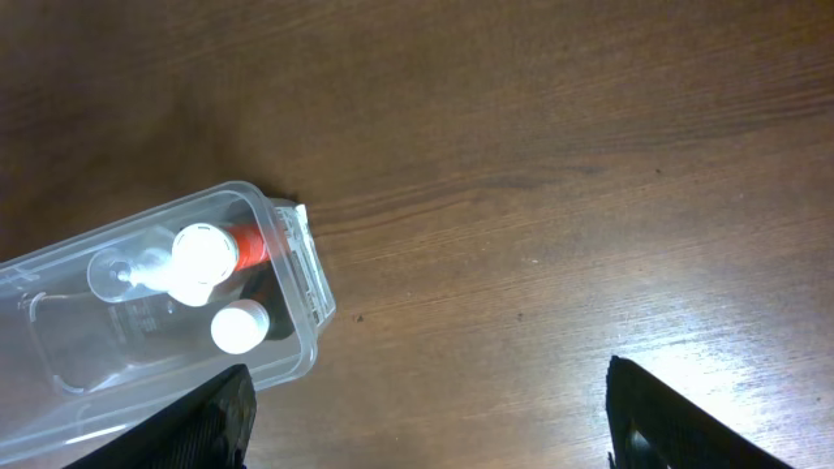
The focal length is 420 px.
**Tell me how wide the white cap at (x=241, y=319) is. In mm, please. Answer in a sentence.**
The span of the white cap at (x=241, y=319) from edge to edge is 35 millimetres.

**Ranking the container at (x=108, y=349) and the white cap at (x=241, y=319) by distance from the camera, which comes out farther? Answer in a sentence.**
Given the container at (x=108, y=349) and the white cap at (x=241, y=319), the farther one from the lens is the container.

